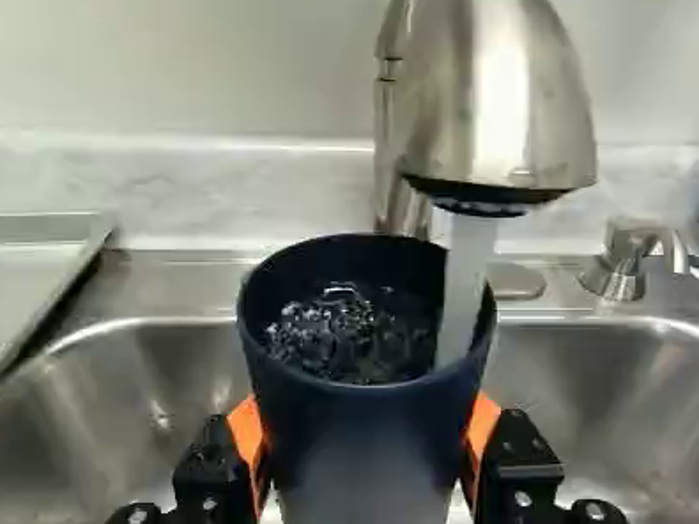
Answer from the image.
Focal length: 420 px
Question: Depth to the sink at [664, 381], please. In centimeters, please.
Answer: 33 centimeters

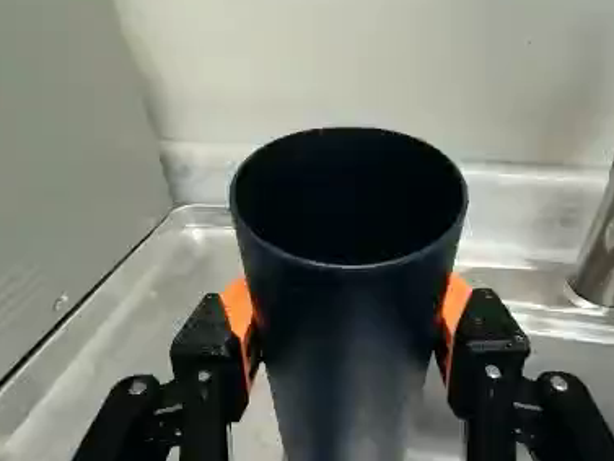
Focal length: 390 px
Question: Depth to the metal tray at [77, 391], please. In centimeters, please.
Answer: 35 centimeters

